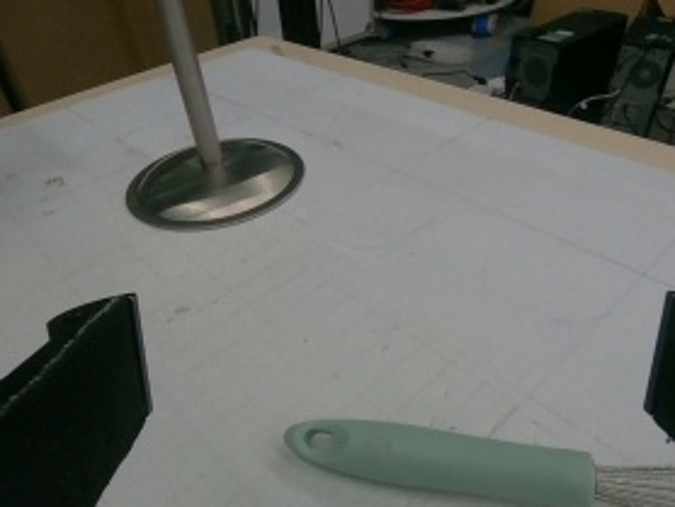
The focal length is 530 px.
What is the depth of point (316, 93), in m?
0.571
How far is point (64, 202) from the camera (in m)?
0.433
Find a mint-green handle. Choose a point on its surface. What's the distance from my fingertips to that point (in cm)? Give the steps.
Where the fingertips would meet: pixel (381, 321), depth ≈ 11.2 cm
Mint-green handle: pixel (392, 454), depth ≈ 21.5 cm
Forward = object depth - fingertip depth = 21.5 - 11.2 = 10.3 cm
Right of the fingertips ≈ 1.3 cm
Down from the fingertips ≈ 6.1 cm
Distance = sqrt(forward^2 + right^2 + down^2) = sqrt(10.3^2 + 1.3^2 + 6.1^2) = 12.0 cm
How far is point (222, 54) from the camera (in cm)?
74.4
